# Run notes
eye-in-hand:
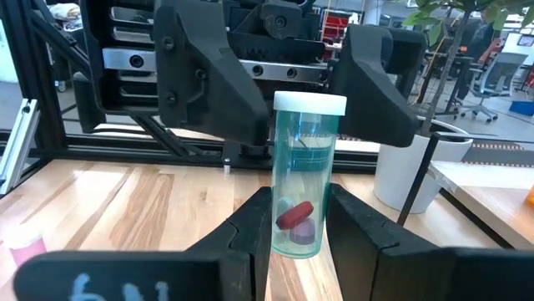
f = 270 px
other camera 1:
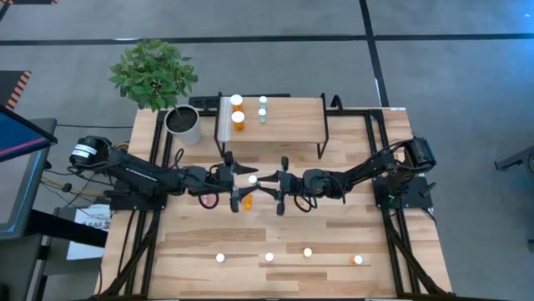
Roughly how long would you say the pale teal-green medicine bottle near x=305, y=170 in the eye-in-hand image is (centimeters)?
6.7cm
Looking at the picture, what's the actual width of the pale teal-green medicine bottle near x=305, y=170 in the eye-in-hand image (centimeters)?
2.3cm
